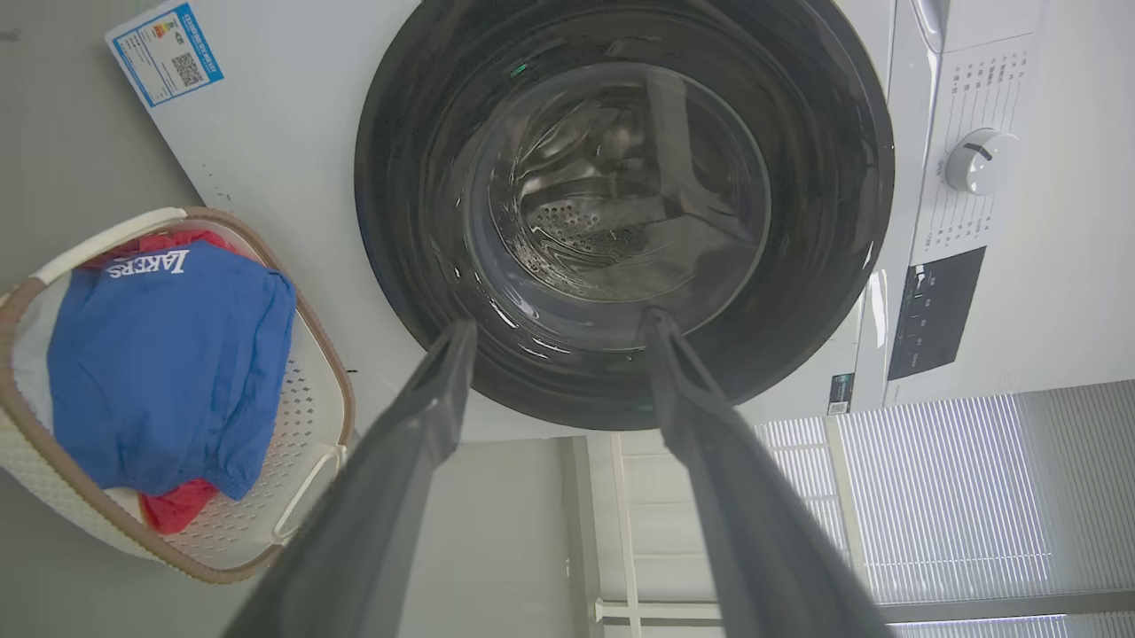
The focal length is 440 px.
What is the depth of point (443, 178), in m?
0.421
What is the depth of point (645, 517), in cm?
178.5
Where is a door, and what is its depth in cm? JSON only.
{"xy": [399, 177], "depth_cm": 41.2}
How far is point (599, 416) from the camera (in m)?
0.532
